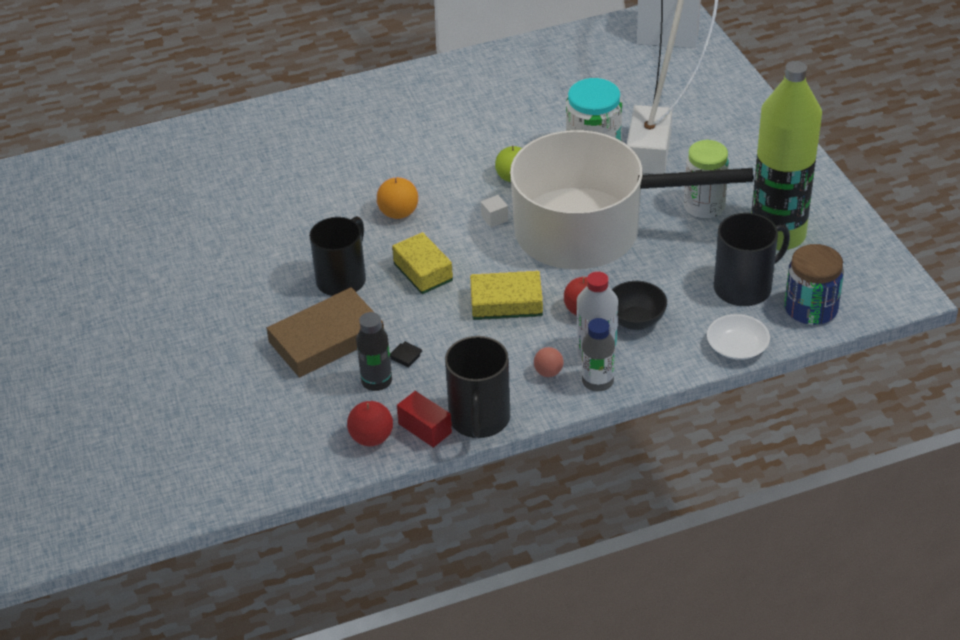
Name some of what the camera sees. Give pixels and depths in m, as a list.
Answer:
- sponge (506, 295): 2.527 m
- mug (478, 397): 2.292 m

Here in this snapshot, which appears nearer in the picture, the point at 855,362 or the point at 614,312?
the point at 614,312

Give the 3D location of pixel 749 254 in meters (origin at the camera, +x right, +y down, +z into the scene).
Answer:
(0.389, -0.095, 2.468)

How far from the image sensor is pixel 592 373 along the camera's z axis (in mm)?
2402

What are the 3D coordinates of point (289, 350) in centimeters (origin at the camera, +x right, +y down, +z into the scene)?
(-27.4, 4.4, 246.2)

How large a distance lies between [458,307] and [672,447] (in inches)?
44.94

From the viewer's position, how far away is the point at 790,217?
258.2cm

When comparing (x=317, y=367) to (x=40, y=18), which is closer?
(x=317, y=367)

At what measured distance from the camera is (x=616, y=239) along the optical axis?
2.594 meters

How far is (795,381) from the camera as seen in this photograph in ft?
12.144

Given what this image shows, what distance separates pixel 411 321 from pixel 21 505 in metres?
0.619

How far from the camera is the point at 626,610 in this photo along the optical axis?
6.933ft

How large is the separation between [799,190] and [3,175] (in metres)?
1.296

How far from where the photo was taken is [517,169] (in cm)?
264.6

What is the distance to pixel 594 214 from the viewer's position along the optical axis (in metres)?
2.536

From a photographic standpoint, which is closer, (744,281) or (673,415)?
(744,281)

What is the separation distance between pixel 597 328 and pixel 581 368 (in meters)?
0.114

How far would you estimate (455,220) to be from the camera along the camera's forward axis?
2.706 m
